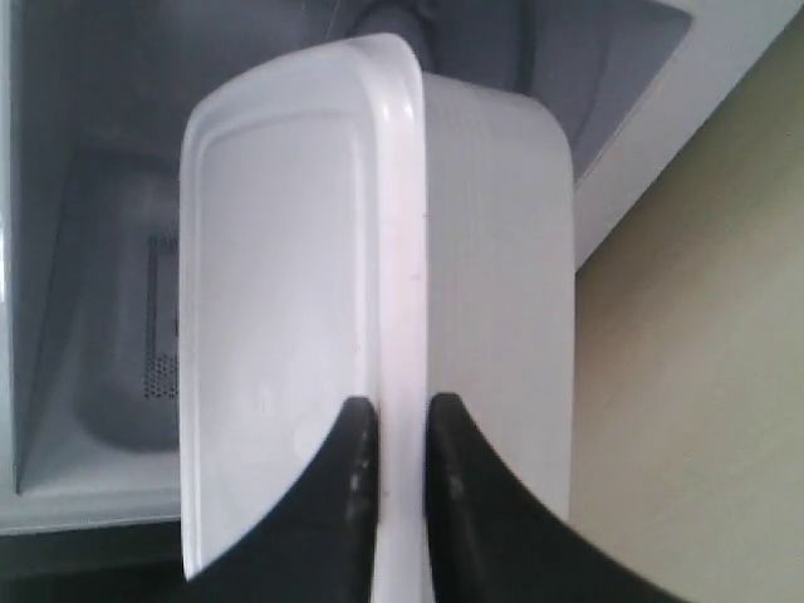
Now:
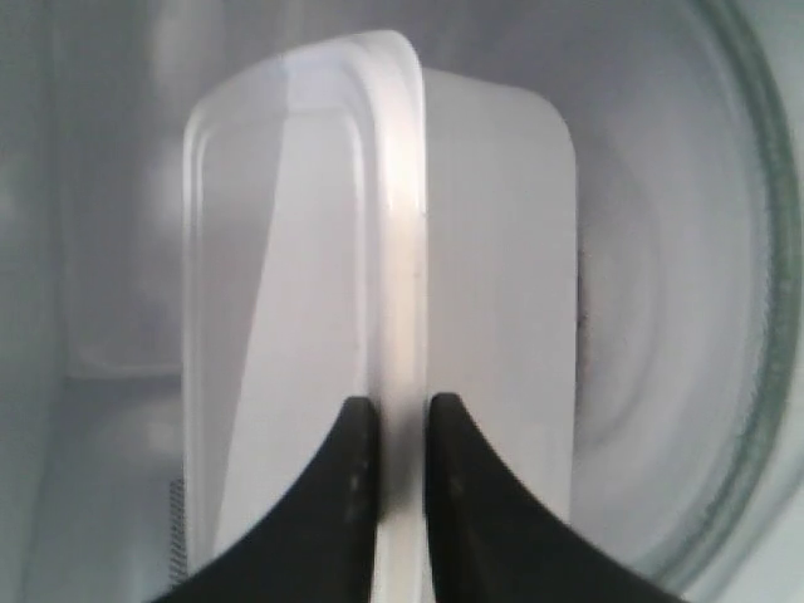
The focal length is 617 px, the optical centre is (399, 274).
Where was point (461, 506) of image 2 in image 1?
on the gripper
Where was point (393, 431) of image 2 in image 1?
moved
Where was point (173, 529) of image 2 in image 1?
[150, 268]
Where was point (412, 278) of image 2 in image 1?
moved
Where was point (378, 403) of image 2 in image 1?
moved
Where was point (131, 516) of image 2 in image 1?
[120, 254]
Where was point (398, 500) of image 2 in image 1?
moved
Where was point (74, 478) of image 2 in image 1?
[81, 220]
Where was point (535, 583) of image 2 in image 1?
on the gripper
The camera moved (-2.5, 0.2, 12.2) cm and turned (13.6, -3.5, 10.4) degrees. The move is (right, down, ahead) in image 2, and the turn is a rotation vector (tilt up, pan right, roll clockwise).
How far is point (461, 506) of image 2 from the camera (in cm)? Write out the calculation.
Same point in image 1: it moves with the camera, so can't triangulate
Depth by eye ~ 7.9 cm
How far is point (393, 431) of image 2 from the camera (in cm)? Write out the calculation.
Same point in image 1: it moved, so can't triangulate
Depth by eye ~ 11.5 cm
